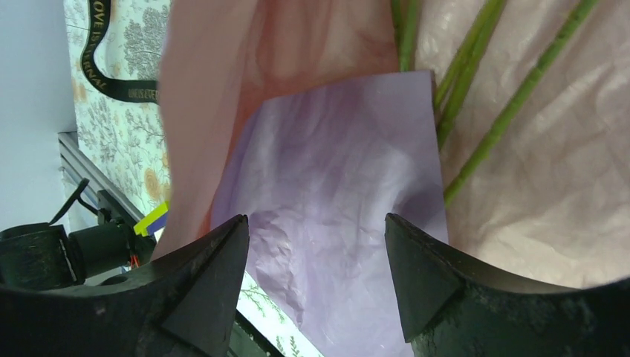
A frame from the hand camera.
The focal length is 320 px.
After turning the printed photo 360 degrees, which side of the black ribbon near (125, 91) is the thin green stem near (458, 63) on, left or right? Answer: right
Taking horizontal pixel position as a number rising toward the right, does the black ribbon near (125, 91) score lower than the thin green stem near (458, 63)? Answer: yes
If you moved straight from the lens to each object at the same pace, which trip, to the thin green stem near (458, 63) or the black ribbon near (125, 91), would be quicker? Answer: the thin green stem
